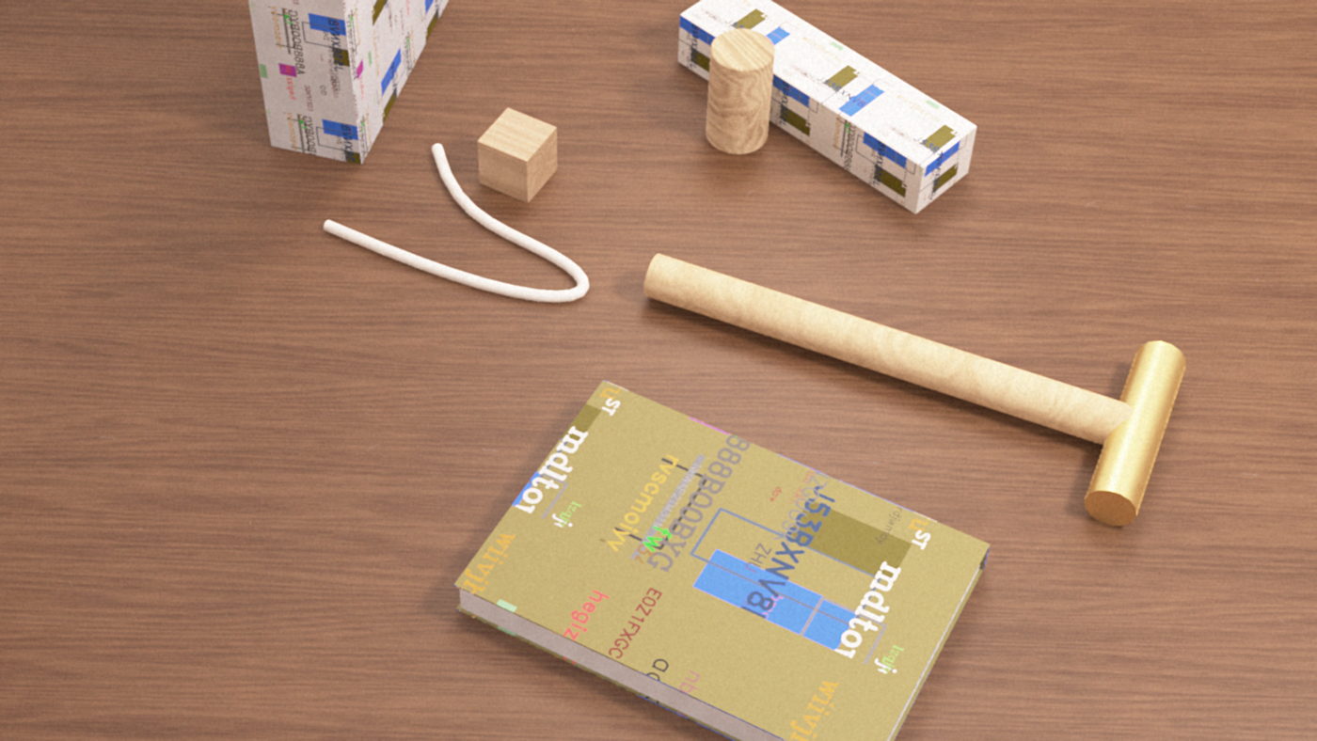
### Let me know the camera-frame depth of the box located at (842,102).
Approx. 119.6 cm.

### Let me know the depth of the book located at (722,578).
Approx. 99.3 cm.

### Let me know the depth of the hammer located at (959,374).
Approx. 108.2 cm.

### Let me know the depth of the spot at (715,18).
Approx. 124.3 cm.

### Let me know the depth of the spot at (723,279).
Approx. 111.8 cm.

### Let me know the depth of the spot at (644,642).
Approx. 96.8 cm.

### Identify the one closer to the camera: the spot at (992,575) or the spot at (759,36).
The spot at (992,575).

